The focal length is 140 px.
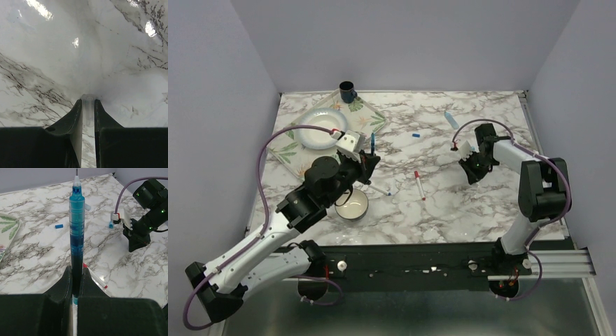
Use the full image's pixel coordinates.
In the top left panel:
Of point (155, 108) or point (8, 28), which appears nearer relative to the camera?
point (8, 28)

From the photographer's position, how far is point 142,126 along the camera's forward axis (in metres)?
0.162

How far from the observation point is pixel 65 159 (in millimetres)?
63

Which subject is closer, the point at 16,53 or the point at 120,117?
the point at 16,53

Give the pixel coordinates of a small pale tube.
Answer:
(87, 99)

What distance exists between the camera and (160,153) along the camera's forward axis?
2.9cm

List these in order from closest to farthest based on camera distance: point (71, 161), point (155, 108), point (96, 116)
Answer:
point (71, 161), point (96, 116), point (155, 108)

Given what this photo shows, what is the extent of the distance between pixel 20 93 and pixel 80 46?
0.292 ft

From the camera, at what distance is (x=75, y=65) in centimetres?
13.0

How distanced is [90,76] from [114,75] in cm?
2.3

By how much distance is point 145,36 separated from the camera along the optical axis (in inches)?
4.19

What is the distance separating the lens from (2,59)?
13.7cm

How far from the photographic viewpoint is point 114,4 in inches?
3.87

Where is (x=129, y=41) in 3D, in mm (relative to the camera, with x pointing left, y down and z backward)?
(-38, -35, -111)

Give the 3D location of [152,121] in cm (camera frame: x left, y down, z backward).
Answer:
(-8.1, 4.4, -15.6)

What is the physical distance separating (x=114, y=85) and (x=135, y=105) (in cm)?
3.5

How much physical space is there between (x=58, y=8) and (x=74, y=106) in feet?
0.259

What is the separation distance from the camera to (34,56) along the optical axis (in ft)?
0.427
